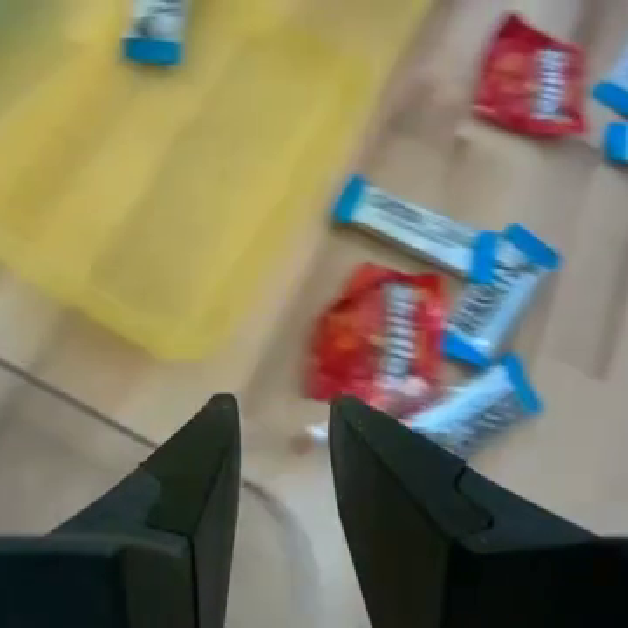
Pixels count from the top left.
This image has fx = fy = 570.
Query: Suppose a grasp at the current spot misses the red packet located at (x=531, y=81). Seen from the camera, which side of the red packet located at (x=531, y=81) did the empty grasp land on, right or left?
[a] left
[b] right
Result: [a] left
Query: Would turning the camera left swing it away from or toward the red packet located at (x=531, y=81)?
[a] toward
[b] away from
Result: [b] away from
